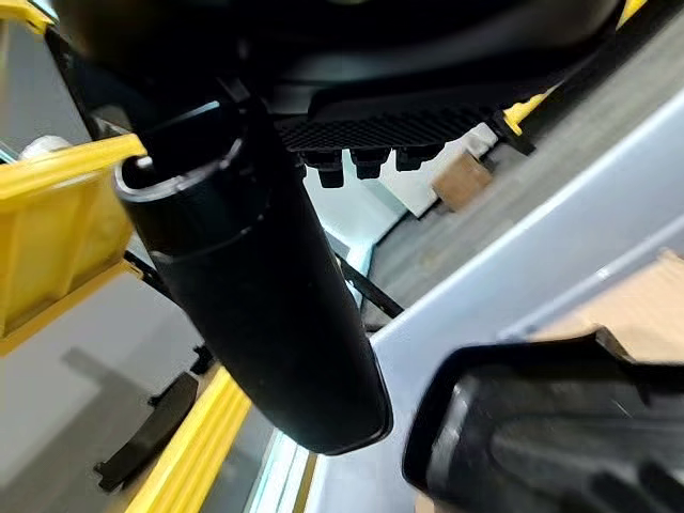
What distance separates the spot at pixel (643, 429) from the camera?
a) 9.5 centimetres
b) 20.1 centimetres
b)
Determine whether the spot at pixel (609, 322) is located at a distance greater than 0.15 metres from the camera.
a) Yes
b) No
a)
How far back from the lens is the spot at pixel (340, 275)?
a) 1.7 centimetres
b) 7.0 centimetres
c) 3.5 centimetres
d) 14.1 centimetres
b)
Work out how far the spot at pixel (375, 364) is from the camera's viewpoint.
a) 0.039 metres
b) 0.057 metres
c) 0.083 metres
c)
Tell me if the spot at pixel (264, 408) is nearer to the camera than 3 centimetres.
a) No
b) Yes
a)
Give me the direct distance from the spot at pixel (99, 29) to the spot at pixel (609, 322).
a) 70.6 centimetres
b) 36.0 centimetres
b)
